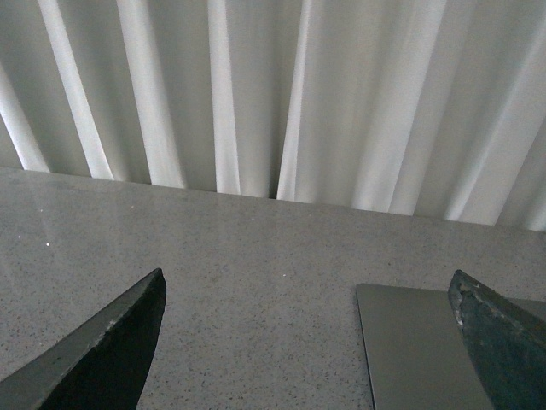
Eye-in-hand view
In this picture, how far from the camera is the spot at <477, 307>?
About 9 centimetres

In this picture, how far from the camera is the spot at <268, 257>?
About 54 centimetres

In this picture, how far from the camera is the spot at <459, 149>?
About 61 centimetres

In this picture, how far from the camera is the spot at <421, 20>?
About 48 centimetres

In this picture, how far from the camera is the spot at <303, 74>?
About 54 centimetres

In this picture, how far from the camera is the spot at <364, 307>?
About 45 centimetres

